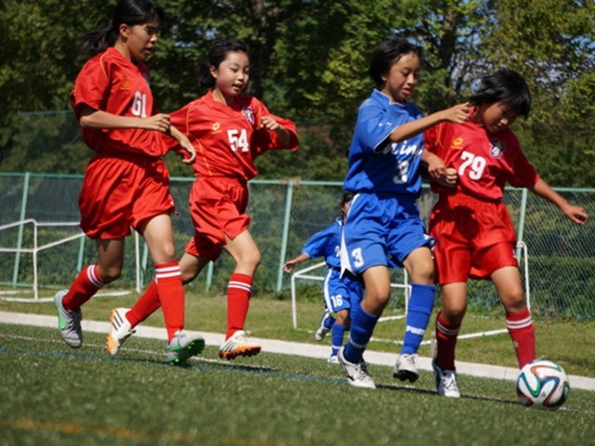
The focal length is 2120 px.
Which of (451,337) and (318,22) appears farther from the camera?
(318,22)

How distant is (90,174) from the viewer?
14344 mm

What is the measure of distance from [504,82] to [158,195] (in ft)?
8.03

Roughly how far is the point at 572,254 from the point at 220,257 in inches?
399

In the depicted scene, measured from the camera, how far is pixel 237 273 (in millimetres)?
14680

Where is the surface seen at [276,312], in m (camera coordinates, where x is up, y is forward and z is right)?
(-1.51, 35.72, -0.35)

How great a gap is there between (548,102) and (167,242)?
22.1m

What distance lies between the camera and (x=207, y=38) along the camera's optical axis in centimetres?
4875

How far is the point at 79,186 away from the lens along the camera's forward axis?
145ft

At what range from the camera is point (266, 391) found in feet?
36.1

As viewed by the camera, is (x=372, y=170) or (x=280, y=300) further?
(x=280, y=300)

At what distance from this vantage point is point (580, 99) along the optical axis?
109 feet

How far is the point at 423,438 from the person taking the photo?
8.91 m

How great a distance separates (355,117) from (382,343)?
18.0 metres

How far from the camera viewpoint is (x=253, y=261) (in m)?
14.7

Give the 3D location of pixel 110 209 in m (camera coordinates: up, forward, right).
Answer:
(0.09, 14.23, -1.26)

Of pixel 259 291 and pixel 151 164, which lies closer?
pixel 151 164

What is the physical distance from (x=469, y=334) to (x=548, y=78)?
7.14 m

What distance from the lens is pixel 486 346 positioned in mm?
28750

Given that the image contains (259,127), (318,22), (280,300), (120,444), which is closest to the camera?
(120,444)

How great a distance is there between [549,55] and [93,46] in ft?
65.9

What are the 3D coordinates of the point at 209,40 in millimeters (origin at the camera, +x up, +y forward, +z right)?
(4191, 48656, -2016)

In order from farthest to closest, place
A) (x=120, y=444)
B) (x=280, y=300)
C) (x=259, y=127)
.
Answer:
1. (x=280, y=300)
2. (x=259, y=127)
3. (x=120, y=444)
